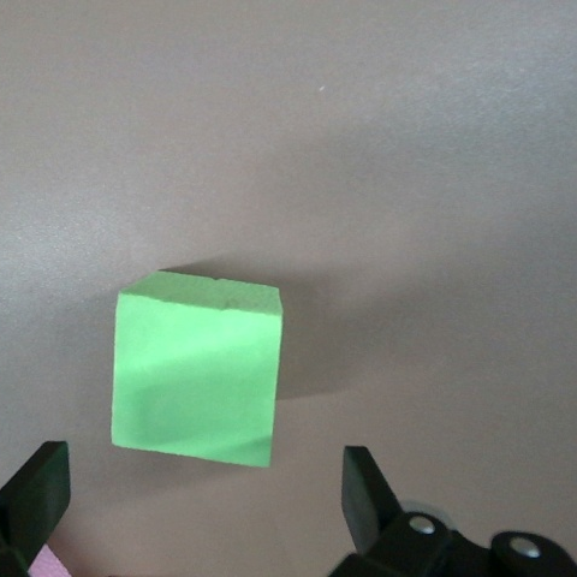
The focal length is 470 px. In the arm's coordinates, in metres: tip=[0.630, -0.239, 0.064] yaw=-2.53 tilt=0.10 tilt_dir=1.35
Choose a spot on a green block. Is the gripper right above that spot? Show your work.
Green block: pixel (196, 382)
Spot straight below the gripper: (210, 455)
Error right in the picture ≈ -0.003 m
Error up in the picture ≈ 0.028 m
Picture right, in the arm's axes = (cos(yaw), sin(yaw)) = (cos(-2.53), sin(-2.53)) = (-0.819, -0.574)
Picture up, in the arm's axes = (-sin(yaw), cos(yaw)) = (0.574, -0.819)
Move = error right · picture right + error up · picture up = -0.003 · (-0.819, -0.574) + 0.028 · (0.574, -0.819) = (0.019, -0.021) m
Target = tip + move = (0.630, -0.239) + (0.019, -0.021) = (0.649, -0.260) m
Length of the move = √(0.019² + (-0.021)²) = 0.028 m
Lined up (within 0.02 m)? 0.028 ≥ 0.02, so no
